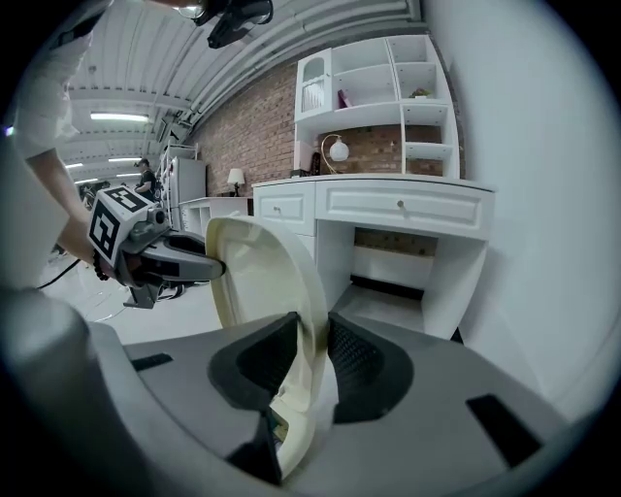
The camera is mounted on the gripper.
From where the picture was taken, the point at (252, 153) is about 158.0 cm away.
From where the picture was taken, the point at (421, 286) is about 93.4 cm away.
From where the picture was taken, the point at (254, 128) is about 148.8 cm away.
